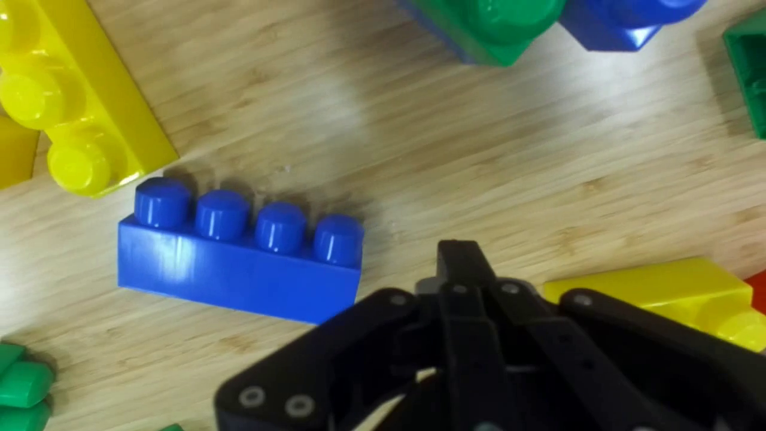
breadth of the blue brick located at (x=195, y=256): 5.7 centimeters.
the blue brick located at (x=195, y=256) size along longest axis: 12.5 centimeters.
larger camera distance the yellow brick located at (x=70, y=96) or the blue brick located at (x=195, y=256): The blue brick.
